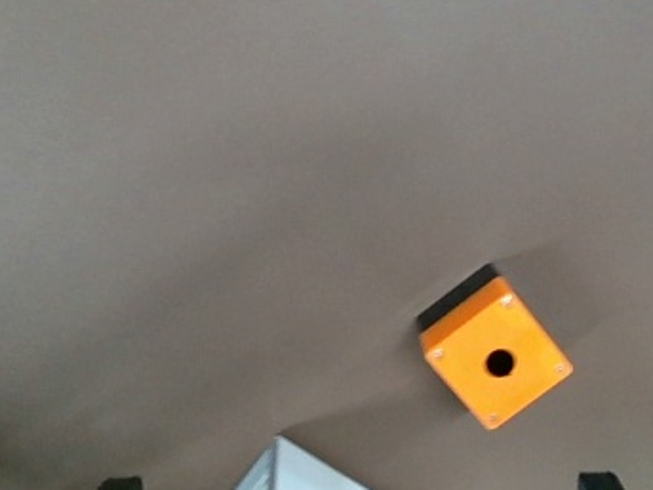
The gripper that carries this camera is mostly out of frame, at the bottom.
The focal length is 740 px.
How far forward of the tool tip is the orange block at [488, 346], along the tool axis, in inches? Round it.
~13 in
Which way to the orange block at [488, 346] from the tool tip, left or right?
right
